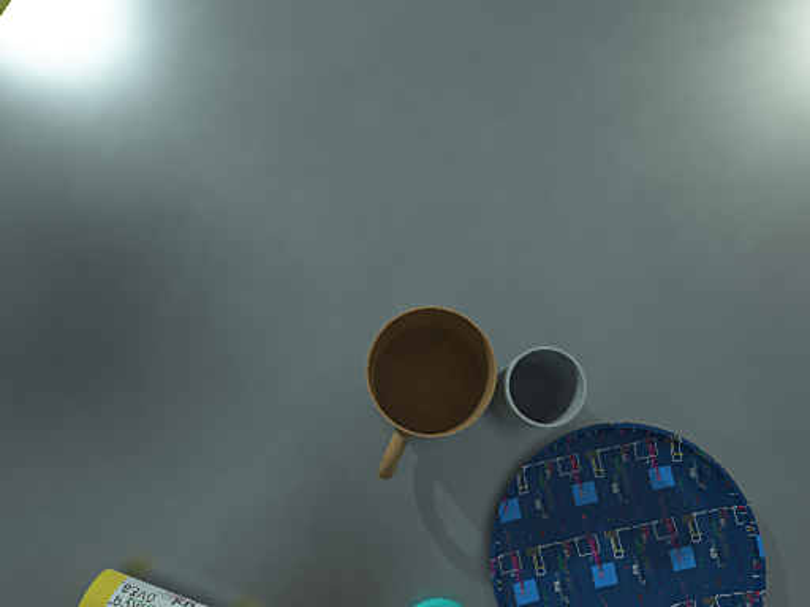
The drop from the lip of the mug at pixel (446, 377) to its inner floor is 7 cm.
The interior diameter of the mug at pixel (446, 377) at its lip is 8 cm.
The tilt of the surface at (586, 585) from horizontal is 0 deg.
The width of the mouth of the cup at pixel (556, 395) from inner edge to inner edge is 5 cm.
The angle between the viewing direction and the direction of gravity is 11 deg.
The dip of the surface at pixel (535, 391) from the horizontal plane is 0 deg.
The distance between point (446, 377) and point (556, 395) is 8 cm.
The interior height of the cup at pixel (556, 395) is 7 cm.
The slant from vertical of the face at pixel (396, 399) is 90 deg.
